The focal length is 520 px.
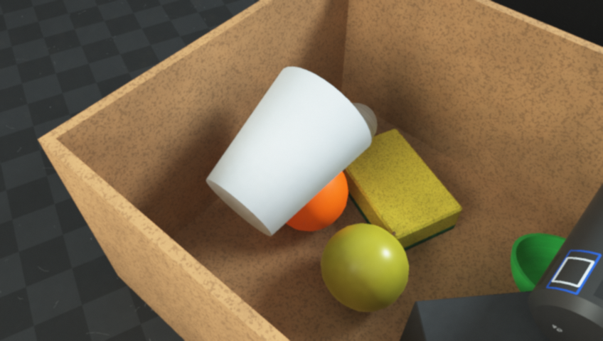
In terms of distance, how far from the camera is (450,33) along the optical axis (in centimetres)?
42.2

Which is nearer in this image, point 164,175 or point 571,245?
point 571,245

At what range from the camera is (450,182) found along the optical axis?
49.1 cm

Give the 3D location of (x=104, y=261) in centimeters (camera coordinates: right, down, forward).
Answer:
(-16.8, 7.8, 44.1)

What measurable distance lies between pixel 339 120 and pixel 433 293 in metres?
0.173

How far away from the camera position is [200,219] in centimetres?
46.5

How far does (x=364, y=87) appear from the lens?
0.533 m

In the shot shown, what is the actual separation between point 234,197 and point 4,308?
0.229 meters

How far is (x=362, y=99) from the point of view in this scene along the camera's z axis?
54.6 centimetres

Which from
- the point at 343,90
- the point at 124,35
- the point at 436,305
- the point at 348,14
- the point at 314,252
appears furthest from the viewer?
the point at 124,35

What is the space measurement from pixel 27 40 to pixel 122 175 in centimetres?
37.8

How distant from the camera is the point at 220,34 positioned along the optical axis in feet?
1.195

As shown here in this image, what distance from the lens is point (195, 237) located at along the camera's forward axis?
453 millimetres

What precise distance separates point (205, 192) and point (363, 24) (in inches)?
8.36

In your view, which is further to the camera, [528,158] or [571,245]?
[528,158]

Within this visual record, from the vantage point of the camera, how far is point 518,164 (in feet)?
1.501

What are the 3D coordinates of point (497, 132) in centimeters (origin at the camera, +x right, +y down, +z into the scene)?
(17.1, -3.3, 45.1)
